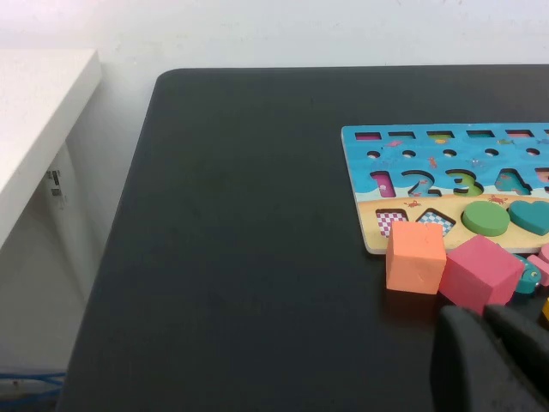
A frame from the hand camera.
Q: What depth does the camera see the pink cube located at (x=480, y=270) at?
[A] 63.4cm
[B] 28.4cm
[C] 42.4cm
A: [B] 28.4cm
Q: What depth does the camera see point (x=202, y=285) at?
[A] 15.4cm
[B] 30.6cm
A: [B] 30.6cm
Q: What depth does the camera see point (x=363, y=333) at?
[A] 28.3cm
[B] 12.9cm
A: [A] 28.3cm
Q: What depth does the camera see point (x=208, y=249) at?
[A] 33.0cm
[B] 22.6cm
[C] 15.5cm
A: [A] 33.0cm
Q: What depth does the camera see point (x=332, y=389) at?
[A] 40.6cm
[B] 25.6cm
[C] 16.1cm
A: [B] 25.6cm
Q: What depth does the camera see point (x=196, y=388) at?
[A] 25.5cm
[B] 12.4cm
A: [A] 25.5cm
